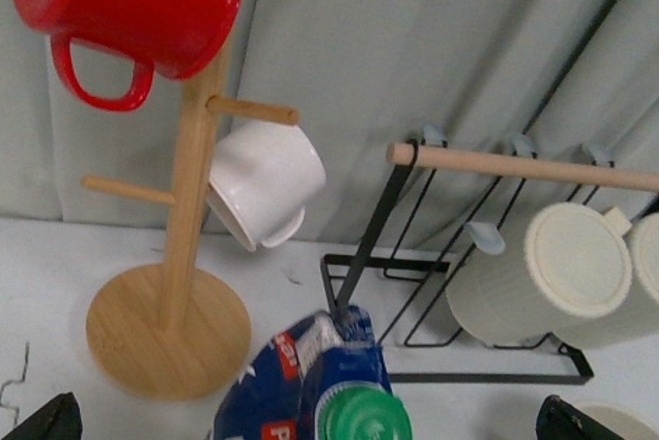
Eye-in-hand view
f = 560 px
The small white mug near column 563, row 272 width?

7.0 centimeters wide.

